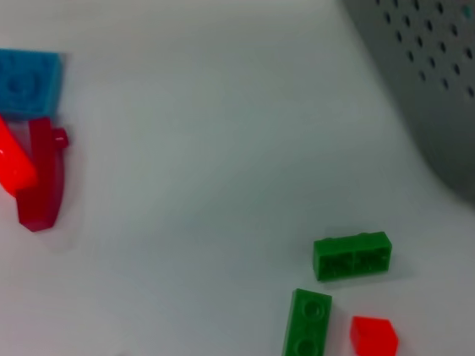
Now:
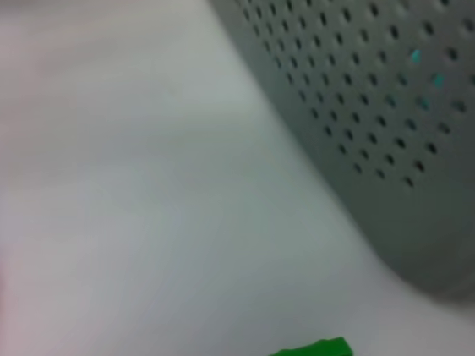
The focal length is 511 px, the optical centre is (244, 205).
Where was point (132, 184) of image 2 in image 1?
[200, 78]
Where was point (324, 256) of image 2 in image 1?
[375, 161]
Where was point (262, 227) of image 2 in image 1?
[319, 129]
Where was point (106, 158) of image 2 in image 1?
[178, 50]
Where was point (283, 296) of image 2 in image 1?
[332, 193]
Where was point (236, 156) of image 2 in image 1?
[300, 58]
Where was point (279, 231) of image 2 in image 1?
[335, 134]
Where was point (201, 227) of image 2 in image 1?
[262, 123]
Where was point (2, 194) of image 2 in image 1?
[84, 76]
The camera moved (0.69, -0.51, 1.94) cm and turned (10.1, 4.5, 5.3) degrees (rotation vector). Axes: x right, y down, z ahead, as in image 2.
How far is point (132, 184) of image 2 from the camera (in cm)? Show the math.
Match in image 1: (200, 78)
Lens distortion: small
Corrected for the turn = (200, 78) rotated by (-10.1, -4.5, -5.3) degrees = (154, 176)
Disparity in x = 154 - 132 = 22 px
Pixels from centre = 154 - 244 = -90 px
Depth = (focal length * move right - pixels from centre * move ahead) / disparity = (511 * 0.69 - (-90) * 1.94) / 22 = (352.59 - (-174.6)) / 22 = 527.19 / 22 = 24.0 cm
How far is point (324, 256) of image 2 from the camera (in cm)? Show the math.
Match in image 1: (375, 161)
Lens distortion: small
Corrected for the turn = (375, 161) rotated by (-10.1, -4.5, -5.3) degrees = (332, 241)
Disparity in y = 241 - 256 = -15 px
Pixels from centre = 241 - 205 = 36 px
Depth = (focal length * move down - pixels from centre * move ahead) / disparity = (511 * (-0.51) - 36 * 1.94) / (-15) = (-260.61 - 69.84) / (-15) = -330.45 / (-15) = 22.0 cm
